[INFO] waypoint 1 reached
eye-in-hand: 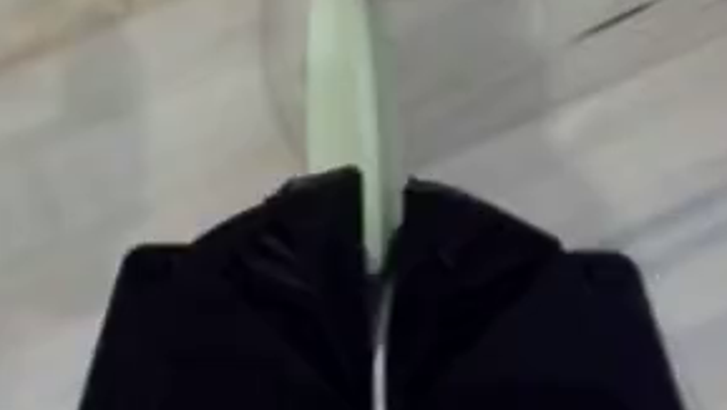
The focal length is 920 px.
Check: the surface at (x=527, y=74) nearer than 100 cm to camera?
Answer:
Yep
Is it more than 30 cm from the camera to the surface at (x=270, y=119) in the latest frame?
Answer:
Yep
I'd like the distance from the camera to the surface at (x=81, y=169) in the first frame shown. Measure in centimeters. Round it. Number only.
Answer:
50
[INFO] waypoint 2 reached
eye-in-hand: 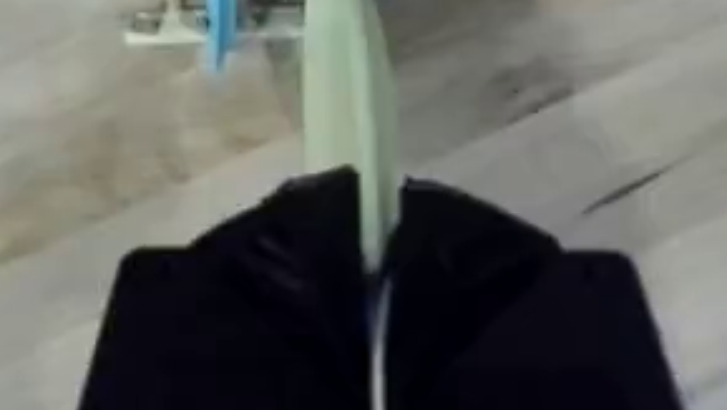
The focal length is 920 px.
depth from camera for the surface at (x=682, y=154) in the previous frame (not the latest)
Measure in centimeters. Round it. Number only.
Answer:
52
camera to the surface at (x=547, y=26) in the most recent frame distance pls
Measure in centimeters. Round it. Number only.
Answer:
47
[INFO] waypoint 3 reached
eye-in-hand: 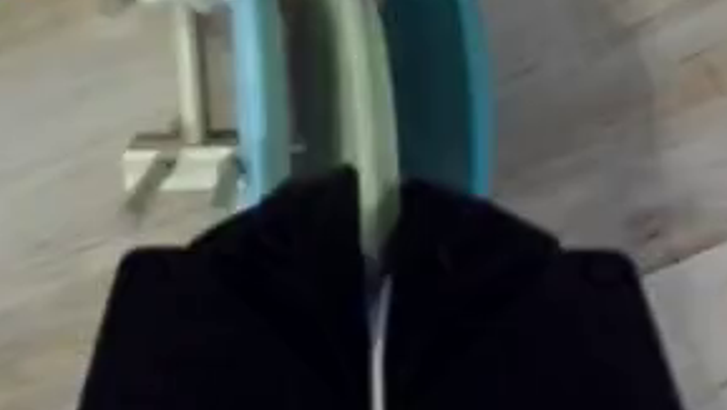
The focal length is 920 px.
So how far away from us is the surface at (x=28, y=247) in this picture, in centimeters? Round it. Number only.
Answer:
35
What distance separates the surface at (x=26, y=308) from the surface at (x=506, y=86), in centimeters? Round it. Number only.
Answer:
20
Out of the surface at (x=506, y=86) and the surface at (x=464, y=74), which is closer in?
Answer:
surface at (x=464, y=74)
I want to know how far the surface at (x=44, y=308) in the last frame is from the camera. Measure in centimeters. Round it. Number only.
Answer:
36
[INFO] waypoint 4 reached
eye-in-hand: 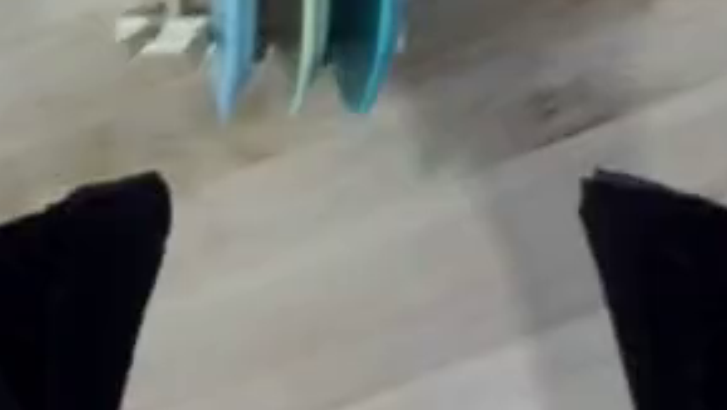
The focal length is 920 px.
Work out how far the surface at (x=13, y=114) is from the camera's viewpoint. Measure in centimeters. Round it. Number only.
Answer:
42
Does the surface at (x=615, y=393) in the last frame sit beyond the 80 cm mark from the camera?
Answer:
Nope
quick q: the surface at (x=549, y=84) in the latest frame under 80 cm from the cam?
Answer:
Yep
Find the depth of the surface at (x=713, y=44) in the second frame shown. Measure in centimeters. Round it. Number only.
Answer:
48
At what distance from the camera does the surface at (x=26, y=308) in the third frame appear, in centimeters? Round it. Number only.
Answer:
36
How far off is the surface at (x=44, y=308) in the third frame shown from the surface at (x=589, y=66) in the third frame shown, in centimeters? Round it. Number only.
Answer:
23
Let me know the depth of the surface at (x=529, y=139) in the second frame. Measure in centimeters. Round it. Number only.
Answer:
48
